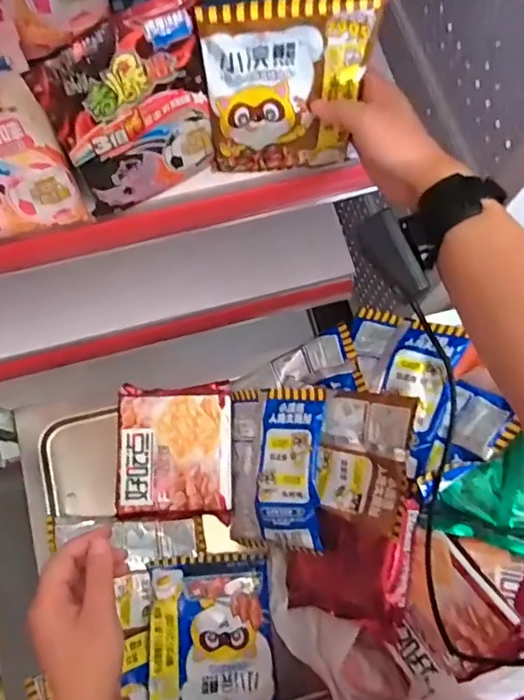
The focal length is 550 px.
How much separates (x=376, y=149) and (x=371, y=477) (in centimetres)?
28.1

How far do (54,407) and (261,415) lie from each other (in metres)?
0.691

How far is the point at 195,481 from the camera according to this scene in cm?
56.5

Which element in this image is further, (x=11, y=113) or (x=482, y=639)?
(x=482, y=639)

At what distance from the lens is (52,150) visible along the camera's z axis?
436 millimetres

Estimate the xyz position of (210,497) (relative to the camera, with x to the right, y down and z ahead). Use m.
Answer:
(-0.054, 0.153, 0.564)

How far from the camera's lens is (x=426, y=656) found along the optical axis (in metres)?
0.487

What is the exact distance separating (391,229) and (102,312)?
2.454ft

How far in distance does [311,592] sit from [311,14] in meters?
0.492

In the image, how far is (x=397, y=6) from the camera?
67.9cm

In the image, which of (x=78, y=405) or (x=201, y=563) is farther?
(x=78, y=405)

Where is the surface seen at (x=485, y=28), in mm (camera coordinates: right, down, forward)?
(218, -312, 554)

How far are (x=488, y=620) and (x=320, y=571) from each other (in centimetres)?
15.3

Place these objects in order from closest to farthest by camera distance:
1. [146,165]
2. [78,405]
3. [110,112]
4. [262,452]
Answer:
[110,112], [146,165], [262,452], [78,405]

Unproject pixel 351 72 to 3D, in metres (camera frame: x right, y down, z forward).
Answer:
(0.068, -0.211, 0.432)

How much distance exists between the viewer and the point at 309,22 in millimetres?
389

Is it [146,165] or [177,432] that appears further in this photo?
[177,432]

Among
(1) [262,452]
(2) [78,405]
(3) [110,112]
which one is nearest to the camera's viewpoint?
(3) [110,112]

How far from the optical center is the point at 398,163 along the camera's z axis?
1.362 ft

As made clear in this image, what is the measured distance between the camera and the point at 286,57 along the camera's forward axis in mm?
418

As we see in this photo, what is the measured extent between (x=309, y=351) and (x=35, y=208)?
0.298 m

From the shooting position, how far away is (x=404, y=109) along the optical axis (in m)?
0.415

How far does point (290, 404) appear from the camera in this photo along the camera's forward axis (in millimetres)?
547
